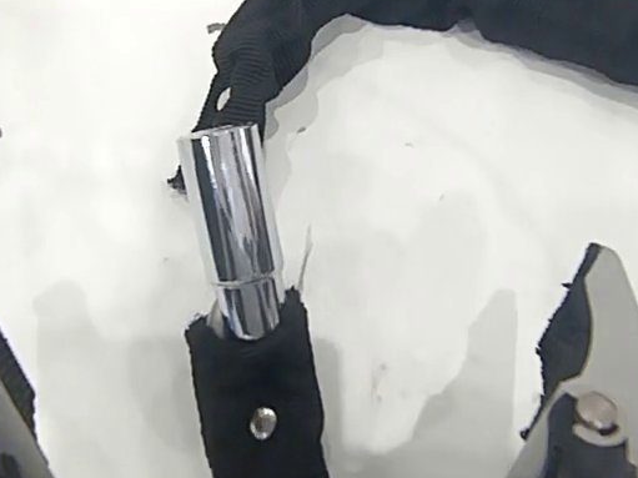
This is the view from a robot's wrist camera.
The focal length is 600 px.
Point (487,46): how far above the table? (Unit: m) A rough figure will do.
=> 0.00 meters
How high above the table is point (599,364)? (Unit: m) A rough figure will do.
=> 0.06 meters
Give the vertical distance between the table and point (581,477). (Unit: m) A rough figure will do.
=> 0.07 meters
